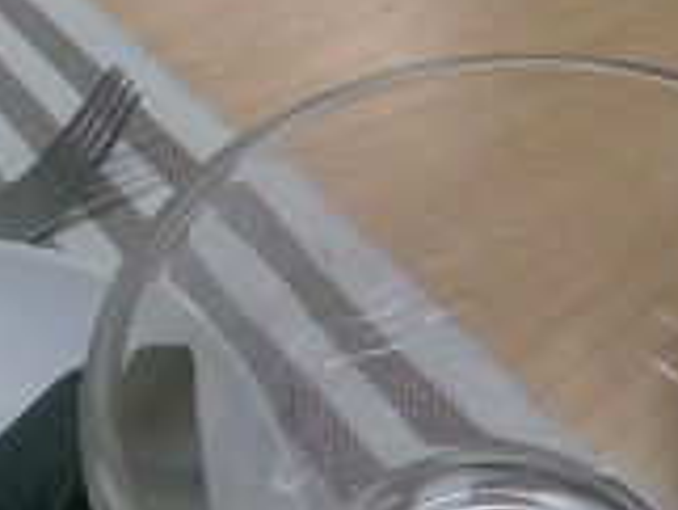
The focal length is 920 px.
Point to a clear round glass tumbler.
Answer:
[549, 457]

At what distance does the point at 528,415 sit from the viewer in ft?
0.435

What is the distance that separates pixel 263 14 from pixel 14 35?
0.273 ft

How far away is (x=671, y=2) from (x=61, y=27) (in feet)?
0.664

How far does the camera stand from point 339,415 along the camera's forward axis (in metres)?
0.130

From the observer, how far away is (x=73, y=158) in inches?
10.70

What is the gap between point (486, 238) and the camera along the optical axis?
0.114 metres

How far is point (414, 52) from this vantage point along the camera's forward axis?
0.294m

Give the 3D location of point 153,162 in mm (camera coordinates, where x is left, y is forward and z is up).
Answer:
(52, 269, 26)

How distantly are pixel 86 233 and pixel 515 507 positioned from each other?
0.507ft

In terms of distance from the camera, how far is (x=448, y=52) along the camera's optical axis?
0.292 metres

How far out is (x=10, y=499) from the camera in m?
0.070

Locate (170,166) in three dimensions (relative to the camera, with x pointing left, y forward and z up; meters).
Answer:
(0.047, 0.267, 0.024)

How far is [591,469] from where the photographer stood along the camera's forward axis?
0.131 meters
